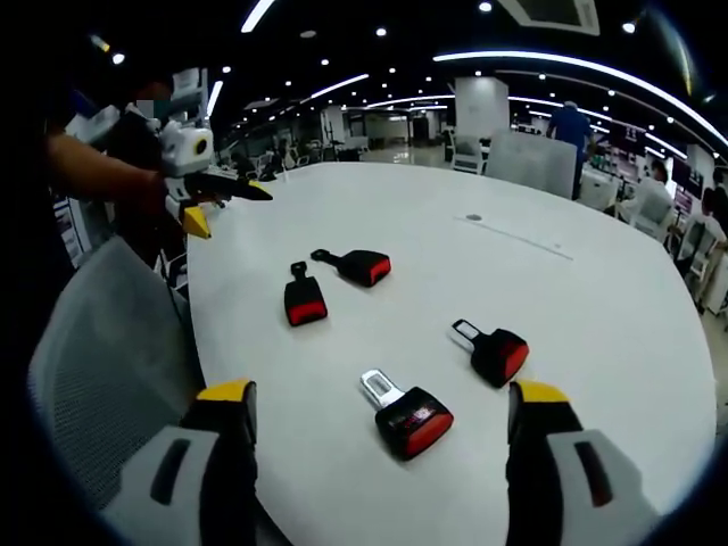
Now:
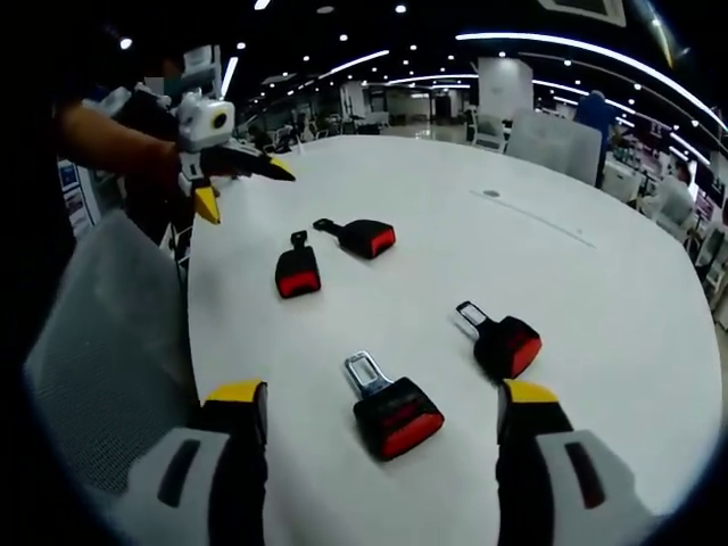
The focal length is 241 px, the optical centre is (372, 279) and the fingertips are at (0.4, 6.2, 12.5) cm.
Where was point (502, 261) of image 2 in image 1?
[488, 281]
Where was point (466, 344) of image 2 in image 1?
[463, 355]
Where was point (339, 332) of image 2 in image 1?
[349, 355]
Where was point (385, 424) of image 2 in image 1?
[404, 428]
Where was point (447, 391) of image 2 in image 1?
[452, 396]
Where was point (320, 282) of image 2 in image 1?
[326, 310]
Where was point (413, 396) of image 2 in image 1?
[425, 401]
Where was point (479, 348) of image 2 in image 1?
[475, 359]
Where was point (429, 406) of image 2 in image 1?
[441, 408]
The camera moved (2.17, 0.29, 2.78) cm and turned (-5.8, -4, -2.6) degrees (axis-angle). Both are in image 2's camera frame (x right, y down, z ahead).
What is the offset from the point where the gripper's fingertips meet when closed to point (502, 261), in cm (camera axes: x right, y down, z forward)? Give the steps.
Match in image 1: (488, 281)
Lens distortion: too large to triangulate
Depth by eye ≈ 28.2 cm
Right of the camera ≈ 17.0 cm
Down from the camera ≈ -2.4 cm
Offset = (right, down, depth) - fingertips = (17.0, -2.4, 28.2) - (0.4, 6.2, 12.5) = (16.6, -8.6, 15.7) cm
Between the fingers? no
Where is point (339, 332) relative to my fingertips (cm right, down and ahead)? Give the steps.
Match in image 1: (349, 355)
Lens distortion: small
Corrected for the turn = (349, 355) rotated by (5.8, 4, 2.6) degrees = (364, 328)
Shift in x = 364 - 339 = 25 px
Pixels from centre = 364 - 372 = -8 px
Depth = (focal length * move right - pixels from centre * move ahead) / shift = (241 * 2.17 - (-8) * 2.78) / 25 = (522.97 - (-22.24)) / 25 = 545.21 / 25 = 21.8 cm
Right of the camera ≈ -3.0 cm
Down from the camera ≈ 5.0 cm
Offset = (right, down, depth) - fingertips = (-3.0, 5.0, 21.8) - (0.4, 6.2, 12.5) = (-3.4, -1.2, 9.3) cm
Between the fingers? no
